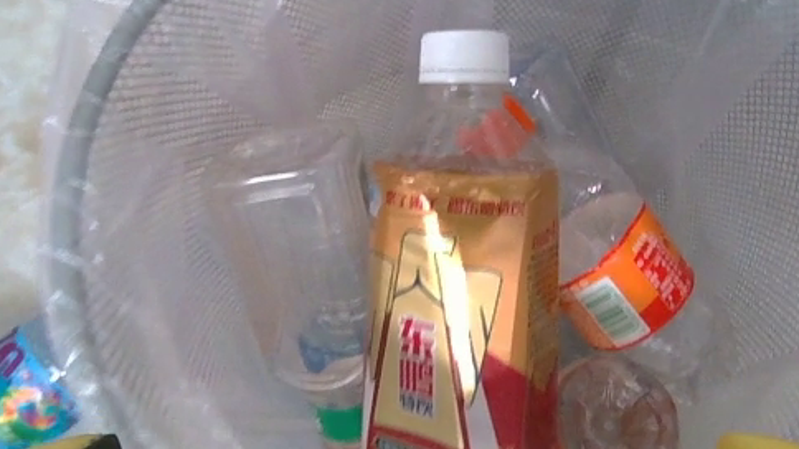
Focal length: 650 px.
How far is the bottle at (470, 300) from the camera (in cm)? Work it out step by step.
Real span: about 6.3 cm
Edges: (373, 299), (554, 301)
Span in the image = sqrt((554 - 373)^2 + (301 - 299)^2) = 181 px
Depth = focal length * real span / span in the image = 650 * 6.3 / 181 = 22.6 cm
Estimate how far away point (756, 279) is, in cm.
25.9
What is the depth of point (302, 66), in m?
0.264
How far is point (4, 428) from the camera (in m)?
0.368
